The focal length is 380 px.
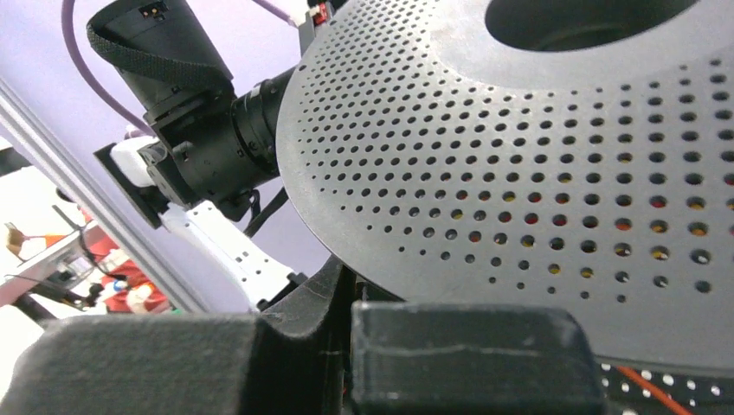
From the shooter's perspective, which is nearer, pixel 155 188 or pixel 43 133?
pixel 155 188

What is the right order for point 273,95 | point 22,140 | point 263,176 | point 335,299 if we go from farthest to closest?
point 22,140 → point 263,176 → point 273,95 → point 335,299

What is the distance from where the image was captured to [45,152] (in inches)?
23.77

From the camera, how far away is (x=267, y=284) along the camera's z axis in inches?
17.35

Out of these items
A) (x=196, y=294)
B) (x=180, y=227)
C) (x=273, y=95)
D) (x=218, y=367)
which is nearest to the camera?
(x=218, y=367)

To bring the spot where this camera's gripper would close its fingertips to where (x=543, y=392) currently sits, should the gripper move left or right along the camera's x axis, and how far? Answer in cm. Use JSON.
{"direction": "right", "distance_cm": 1.9}

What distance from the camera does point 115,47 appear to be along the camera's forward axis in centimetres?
20.3

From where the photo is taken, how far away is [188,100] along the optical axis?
221mm

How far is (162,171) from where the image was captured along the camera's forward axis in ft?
0.870

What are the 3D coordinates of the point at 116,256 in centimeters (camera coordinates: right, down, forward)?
(-60.9, 11.9, 88.0)

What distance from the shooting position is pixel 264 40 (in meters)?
0.642

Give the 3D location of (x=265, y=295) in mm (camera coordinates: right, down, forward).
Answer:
(-126, 103, 433)

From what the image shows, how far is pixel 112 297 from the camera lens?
45.57 inches

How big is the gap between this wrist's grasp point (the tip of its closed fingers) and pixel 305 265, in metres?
0.642

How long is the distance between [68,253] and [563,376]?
3.598ft

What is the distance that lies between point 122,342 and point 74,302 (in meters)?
1.382

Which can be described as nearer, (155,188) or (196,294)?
(155,188)

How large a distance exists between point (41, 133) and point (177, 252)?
0.936 feet

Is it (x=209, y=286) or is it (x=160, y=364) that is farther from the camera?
(x=209, y=286)

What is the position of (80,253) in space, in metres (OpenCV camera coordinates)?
(-0.685, 0.112, 0.869)

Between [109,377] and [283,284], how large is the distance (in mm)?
429

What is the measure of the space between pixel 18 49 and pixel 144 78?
0.579 metres

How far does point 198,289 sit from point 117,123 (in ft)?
1.116

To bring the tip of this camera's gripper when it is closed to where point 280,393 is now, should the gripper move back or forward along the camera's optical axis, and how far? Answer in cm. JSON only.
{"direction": "back", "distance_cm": 10.8}

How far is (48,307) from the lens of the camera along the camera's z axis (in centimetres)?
104.5

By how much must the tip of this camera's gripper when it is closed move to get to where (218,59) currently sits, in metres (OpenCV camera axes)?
(-0.093, -0.112, 0.088)

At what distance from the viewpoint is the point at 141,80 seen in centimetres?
21.5
